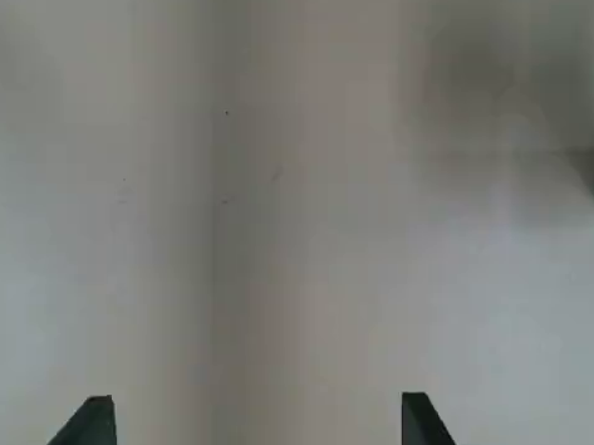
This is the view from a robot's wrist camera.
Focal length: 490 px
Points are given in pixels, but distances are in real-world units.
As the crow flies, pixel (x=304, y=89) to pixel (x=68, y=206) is 33.4 centimeters.
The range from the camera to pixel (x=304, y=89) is 60.4 centimeters.
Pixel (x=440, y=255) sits 62.1 centimeters from the camera.
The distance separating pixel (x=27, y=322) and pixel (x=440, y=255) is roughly 54.1 centimeters.
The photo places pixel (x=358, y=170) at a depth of 61.2 centimeters.
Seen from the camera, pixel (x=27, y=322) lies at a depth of 62.4 centimeters.
